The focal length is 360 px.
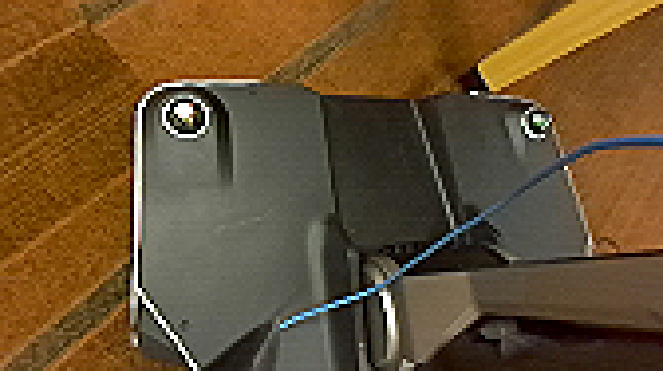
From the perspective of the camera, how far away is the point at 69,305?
609 millimetres

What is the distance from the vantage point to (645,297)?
0.584 feet

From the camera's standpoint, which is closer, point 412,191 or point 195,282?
point 195,282

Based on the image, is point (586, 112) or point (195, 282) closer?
point (195, 282)

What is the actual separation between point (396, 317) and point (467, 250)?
11.9 cm

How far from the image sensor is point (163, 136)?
0.42 meters

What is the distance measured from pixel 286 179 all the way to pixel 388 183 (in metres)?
0.16

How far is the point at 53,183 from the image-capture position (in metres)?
0.63

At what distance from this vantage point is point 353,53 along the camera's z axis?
866 millimetres

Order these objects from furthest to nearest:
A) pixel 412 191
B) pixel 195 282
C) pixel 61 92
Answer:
pixel 61 92 → pixel 412 191 → pixel 195 282

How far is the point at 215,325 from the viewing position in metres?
0.38

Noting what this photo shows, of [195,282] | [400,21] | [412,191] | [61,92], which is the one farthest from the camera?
[400,21]

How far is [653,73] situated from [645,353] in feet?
5.04

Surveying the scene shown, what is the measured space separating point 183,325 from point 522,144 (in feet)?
1.83

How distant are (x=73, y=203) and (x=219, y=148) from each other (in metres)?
0.39

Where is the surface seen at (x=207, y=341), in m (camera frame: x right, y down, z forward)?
(-0.129, 0.162, 0.371)

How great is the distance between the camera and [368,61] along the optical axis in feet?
2.87

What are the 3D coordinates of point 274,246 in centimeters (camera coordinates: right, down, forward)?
(-6.6, 7.0, 41.3)

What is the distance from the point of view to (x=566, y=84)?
1.09m

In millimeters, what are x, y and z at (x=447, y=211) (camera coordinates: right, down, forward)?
(173, 38, 533)

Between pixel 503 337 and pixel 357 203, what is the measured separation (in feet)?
0.84

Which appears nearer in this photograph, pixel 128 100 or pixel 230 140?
pixel 230 140

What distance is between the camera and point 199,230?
0.40 metres
